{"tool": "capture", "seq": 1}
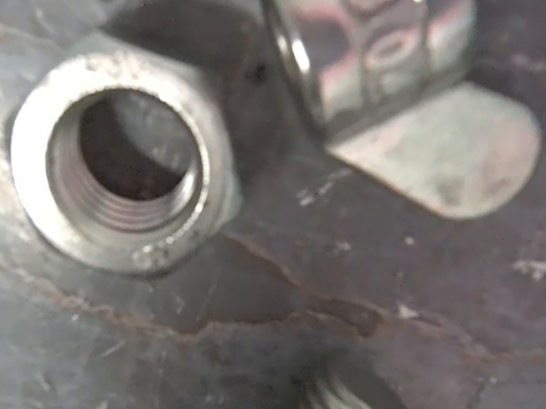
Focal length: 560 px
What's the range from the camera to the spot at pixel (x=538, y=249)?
0.079 m
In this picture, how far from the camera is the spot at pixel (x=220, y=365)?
0.082 m
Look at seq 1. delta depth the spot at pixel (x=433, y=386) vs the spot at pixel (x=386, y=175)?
0.022 m
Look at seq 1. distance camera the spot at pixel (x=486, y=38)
0.069 m
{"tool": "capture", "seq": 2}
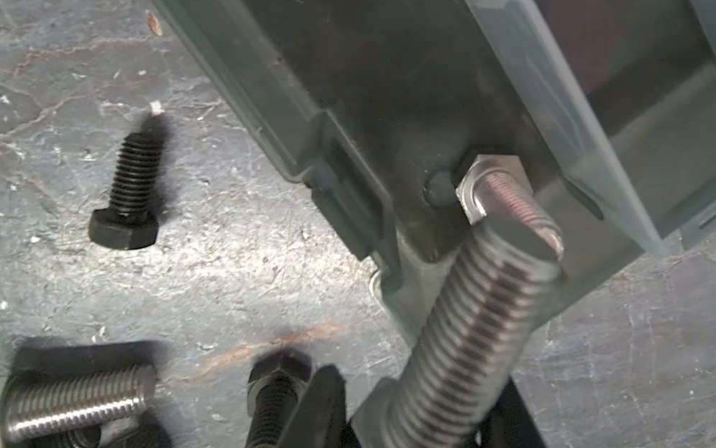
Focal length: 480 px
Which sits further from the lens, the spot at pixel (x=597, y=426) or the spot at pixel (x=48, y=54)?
the spot at pixel (x=597, y=426)
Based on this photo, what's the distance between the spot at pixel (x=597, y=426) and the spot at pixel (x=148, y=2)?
0.227 m
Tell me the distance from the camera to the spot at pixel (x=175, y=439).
0.208 m
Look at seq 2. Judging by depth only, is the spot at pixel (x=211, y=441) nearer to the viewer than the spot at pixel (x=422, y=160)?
no
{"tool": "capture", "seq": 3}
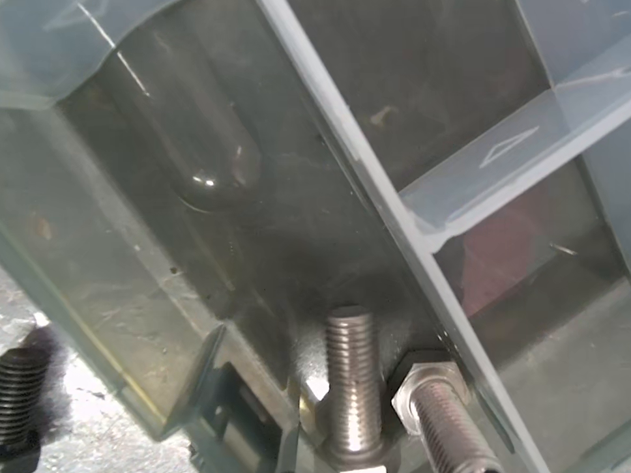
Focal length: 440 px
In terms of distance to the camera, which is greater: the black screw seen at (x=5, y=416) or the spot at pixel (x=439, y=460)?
the black screw seen at (x=5, y=416)
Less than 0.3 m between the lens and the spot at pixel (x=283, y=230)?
yes
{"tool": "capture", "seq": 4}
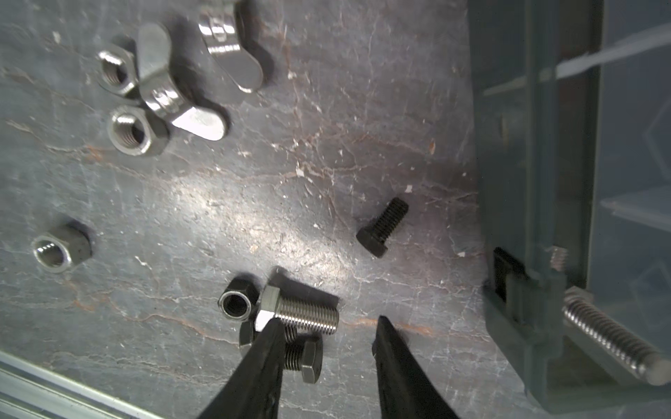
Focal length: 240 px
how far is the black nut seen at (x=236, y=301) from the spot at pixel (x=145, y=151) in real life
0.096 m
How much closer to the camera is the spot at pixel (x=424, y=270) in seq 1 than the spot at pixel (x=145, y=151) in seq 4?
0.045 m
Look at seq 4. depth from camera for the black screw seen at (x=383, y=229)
0.131 m
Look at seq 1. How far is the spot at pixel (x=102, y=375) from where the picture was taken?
0.082 m
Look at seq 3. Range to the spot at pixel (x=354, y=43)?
0.127 m
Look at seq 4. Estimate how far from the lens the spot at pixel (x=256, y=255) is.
0.150 m
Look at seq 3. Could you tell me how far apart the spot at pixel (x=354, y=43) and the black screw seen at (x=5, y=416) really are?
0.136 m
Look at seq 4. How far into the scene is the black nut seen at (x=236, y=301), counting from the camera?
0.149 m
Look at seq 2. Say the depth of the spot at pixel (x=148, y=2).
0.147 m
